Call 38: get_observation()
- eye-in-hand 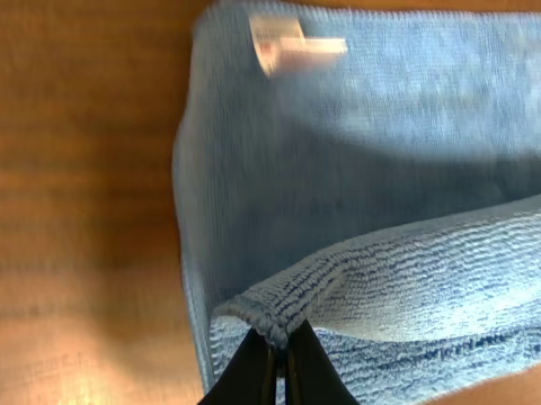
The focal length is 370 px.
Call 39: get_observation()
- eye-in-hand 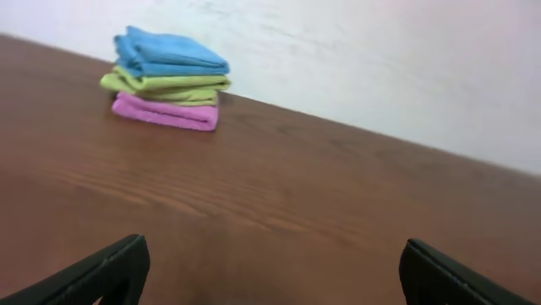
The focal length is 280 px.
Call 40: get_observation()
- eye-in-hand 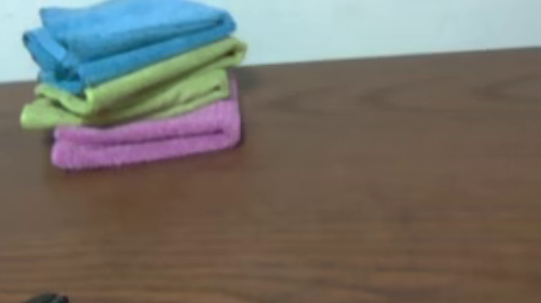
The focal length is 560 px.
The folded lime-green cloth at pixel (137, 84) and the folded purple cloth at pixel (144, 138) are 5 cm apart.
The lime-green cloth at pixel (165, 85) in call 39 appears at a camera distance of 42 cm.
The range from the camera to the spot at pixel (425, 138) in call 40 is 46 cm.
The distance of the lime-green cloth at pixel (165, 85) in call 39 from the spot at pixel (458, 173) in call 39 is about 60 cm.
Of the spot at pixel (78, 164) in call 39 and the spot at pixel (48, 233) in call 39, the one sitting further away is the spot at pixel (78, 164) in call 39.
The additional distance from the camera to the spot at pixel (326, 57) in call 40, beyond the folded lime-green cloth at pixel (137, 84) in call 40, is 19 cm.
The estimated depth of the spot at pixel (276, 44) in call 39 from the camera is 59 cm.
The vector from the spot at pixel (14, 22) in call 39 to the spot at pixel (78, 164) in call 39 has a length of 48 cm.
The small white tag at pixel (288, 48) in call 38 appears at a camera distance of 14 cm.
